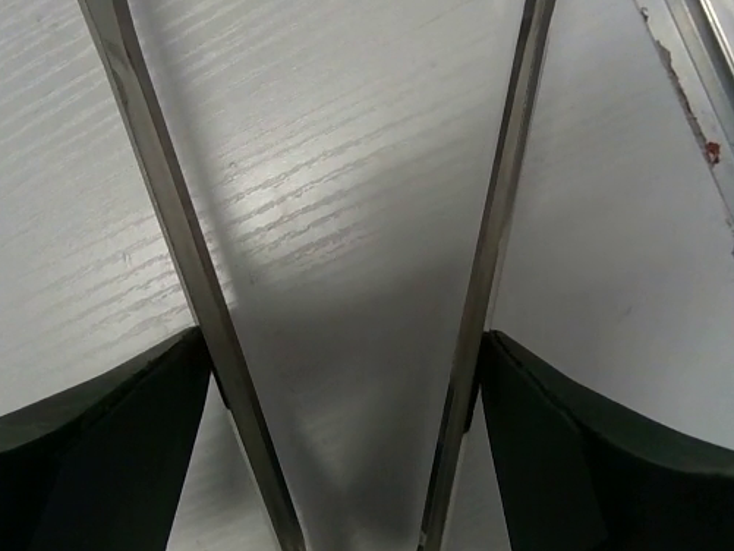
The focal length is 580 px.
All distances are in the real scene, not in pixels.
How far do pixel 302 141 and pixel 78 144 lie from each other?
0.061m

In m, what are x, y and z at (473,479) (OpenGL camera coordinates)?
(0.030, -0.058, -0.162)

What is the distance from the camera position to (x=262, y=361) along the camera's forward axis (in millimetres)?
159

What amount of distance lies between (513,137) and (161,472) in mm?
116

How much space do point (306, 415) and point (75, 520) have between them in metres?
0.084

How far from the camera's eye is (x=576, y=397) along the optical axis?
3.81 inches

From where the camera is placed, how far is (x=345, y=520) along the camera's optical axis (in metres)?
0.164

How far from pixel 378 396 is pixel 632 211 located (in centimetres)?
8.5

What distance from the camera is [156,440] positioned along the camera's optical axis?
0.110 metres

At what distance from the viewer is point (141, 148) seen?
154 mm

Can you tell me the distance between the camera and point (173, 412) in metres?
0.119

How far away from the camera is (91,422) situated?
85 millimetres

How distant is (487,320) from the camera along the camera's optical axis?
0.156 meters

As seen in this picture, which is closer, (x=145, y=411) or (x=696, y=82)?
(x=145, y=411)

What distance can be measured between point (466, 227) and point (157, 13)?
9.9 cm

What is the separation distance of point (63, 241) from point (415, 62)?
0.107 m

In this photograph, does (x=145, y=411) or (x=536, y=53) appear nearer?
(x=145, y=411)

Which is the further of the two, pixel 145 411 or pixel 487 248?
pixel 487 248

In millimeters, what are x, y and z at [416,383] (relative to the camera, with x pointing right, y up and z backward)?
(14, -30, -159)

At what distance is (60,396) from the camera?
9.6 centimetres

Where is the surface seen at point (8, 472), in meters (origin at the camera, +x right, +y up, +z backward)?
(-0.041, -0.023, -0.065)
